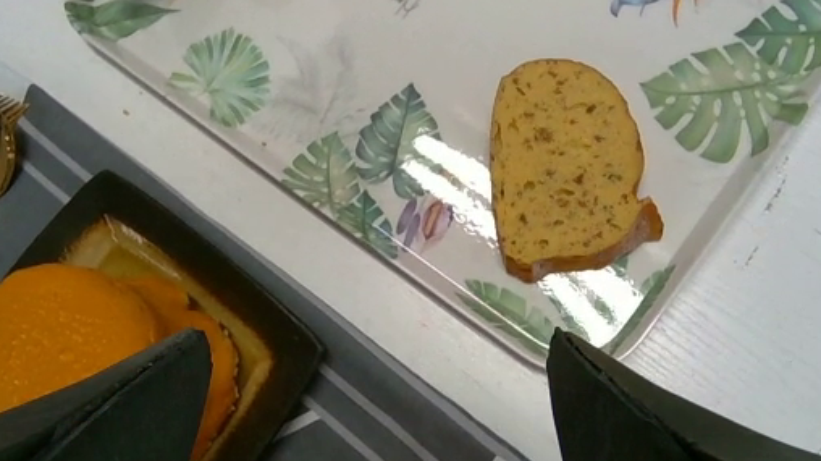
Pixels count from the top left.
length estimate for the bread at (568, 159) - 11.8 cm
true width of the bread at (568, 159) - 8.0 cm
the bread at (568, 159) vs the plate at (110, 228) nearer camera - the bread
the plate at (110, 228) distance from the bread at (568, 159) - 27.9 cm
